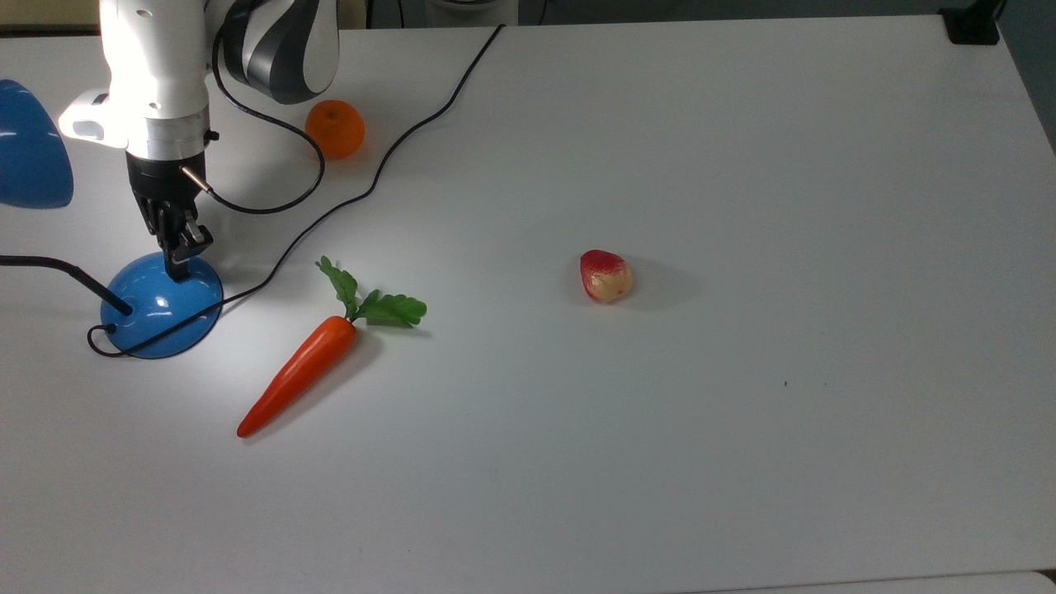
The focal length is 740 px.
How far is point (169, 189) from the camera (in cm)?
75.2
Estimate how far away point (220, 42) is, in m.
0.709
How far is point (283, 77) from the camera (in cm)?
71.1
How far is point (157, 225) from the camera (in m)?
0.815
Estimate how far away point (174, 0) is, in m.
0.633
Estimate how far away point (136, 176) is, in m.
0.746
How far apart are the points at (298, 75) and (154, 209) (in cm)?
23.6
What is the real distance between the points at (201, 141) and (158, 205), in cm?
11.3
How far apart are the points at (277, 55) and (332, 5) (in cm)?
7.9
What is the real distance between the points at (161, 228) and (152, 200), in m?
0.058
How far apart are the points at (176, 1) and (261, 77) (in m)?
0.102
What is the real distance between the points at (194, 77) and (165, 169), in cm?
10.5
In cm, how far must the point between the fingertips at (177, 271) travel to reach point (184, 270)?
1.7
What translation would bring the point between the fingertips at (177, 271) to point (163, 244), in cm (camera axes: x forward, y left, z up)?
-3.7, -0.1, 3.0
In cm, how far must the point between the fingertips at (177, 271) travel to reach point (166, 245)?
5.1
